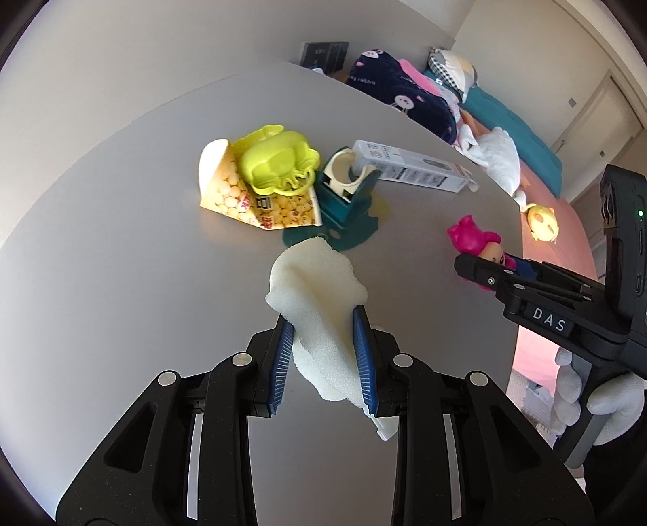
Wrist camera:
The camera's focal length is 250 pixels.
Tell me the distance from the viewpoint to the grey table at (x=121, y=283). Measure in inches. The grey table at (x=121, y=283) sits about 5.0 in away.
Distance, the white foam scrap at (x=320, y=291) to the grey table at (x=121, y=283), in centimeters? Just about 13.7 cm.
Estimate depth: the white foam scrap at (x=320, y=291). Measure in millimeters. I'd say 114 mm.
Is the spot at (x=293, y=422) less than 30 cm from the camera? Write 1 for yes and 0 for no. 1
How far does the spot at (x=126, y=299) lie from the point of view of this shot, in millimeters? Close to 125 mm.
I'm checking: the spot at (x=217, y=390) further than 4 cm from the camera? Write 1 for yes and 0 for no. 1
